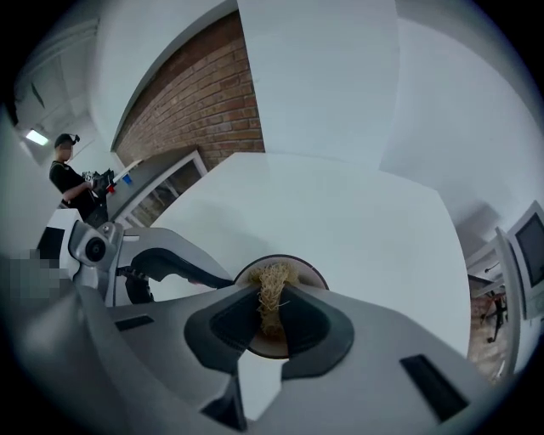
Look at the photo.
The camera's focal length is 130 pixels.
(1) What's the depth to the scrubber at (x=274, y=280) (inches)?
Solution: 4.0 in
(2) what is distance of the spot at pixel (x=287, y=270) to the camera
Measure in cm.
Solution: 10.8 cm
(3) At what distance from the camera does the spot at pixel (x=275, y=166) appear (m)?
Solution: 0.389 m
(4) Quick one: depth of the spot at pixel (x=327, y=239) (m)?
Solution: 0.214 m
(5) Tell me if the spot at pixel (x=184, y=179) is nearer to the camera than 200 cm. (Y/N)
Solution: Y
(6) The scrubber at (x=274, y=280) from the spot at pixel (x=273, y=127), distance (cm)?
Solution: 46.9 cm
